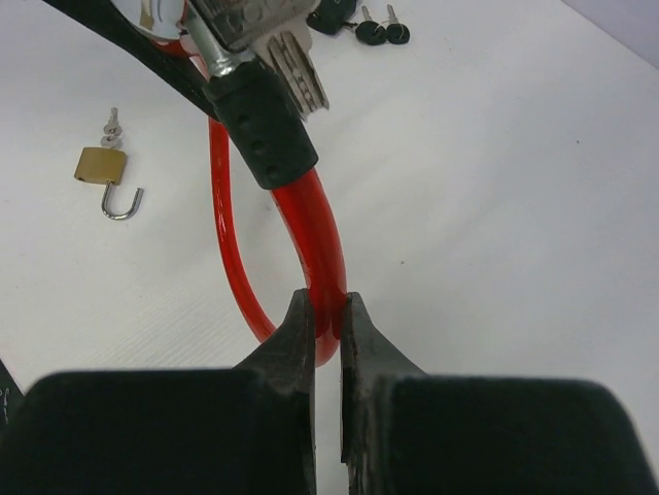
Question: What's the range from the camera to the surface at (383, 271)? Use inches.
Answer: 13.8 in.

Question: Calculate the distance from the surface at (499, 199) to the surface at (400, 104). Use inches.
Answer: 5.5 in.

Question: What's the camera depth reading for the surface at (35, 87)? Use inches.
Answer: 15.5 in.

